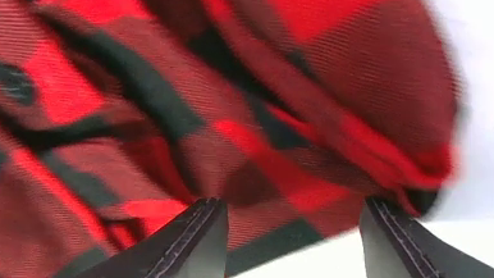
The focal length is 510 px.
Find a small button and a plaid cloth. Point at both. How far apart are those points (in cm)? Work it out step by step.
Small button: at (18, 85), depth ≈ 13.6 cm
Plaid cloth: at (142, 26), depth ≈ 12.5 cm
Gap across the image ≈ 4.0 cm
Depth gap = 13.6 - 12.5 = 1.1 cm
Straight-line distance = √(gap across the image² + depth gap²) = √(4.0² + 1.1²) = 4.1 cm
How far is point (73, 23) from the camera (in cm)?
12.7
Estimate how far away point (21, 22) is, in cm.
12.3
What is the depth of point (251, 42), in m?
0.128
